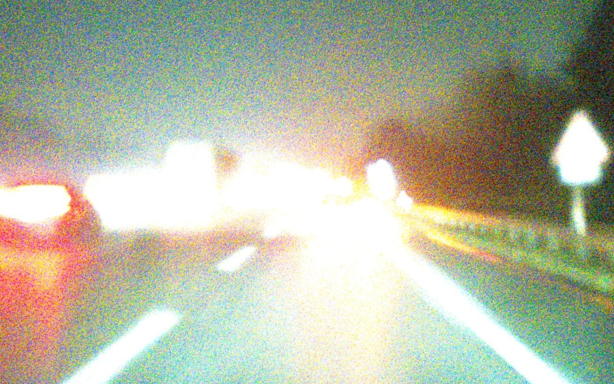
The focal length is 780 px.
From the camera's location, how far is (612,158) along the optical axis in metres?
17.2

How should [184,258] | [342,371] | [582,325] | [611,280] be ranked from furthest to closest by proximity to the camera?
[184,258], [611,280], [582,325], [342,371]

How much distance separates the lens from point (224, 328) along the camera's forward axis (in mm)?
8617

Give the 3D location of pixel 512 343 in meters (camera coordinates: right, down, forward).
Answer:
(2.13, 1.49, 7.96)

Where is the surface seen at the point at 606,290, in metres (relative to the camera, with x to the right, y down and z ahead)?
(5.23, 1.64, 13.35)

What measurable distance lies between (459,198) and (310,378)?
3535 cm

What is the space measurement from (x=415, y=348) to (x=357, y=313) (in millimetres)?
2343

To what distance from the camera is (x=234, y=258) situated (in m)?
18.0

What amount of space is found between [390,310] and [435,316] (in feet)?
2.50

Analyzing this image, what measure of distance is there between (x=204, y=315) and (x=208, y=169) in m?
35.1

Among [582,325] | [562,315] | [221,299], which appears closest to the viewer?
[582,325]

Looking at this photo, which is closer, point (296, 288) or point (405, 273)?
point (296, 288)

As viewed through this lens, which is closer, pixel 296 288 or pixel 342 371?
pixel 342 371

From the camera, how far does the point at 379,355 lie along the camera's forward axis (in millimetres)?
7351

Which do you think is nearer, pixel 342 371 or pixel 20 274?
pixel 342 371

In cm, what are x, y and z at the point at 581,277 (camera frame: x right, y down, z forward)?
(519, 155, 1454)

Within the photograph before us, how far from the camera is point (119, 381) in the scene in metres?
6.43

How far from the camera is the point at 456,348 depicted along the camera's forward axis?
764cm

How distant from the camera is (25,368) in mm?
6614

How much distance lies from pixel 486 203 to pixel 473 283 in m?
27.6

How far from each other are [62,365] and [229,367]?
1.46 m

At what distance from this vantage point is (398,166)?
7948cm

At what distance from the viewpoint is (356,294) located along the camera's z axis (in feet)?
38.1
